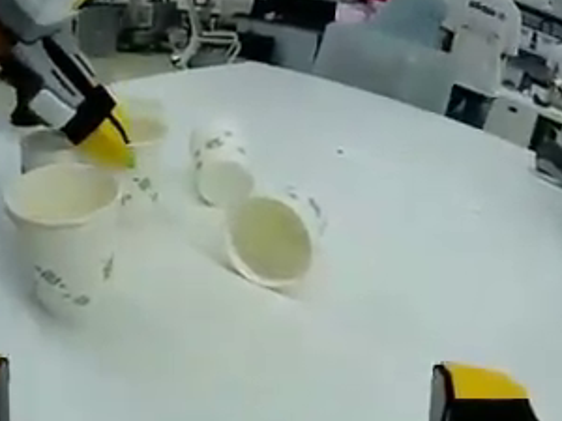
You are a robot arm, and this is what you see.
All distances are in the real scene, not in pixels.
Any idea how far pixel (450, 317) is from pixel (162, 289)? Answer in a sentence.
Answer:
In the real scene, pixel (450, 317) and pixel (162, 289) are separated by 0.245 m, point to point.
distance from camera to pixel (162, 289)? Answer in a sentence.
Answer:
Relative to the camera, pixel (162, 289) sits at a depth of 0.286 m.
Which would the camera see as farther away: pixel (409, 161) or pixel (450, 317)? Answer in a sentence.
Answer:
Between pixel (409, 161) and pixel (450, 317), the greater distance from the camera belongs to pixel (409, 161).
Ranking pixel (177, 307) and pixel (394, 64) by distance from the camera, which comes out farther? Answer in a sentence.
Answer:
As for pixel (177, 307) and pixel (394, 64), the farther away is pixel (394, 64).
What depth would a depth sensor at the camera report for pixel (474, 279)? Tell me briefly.
Answer:
From the lens, pixel (474, 279) is about 0.377 m away.
Distance of pixel (235, 85) from the lens? Tell me briefly.
Answer:
The distance between the lens and pixel (235, 85) is 0.936 m.
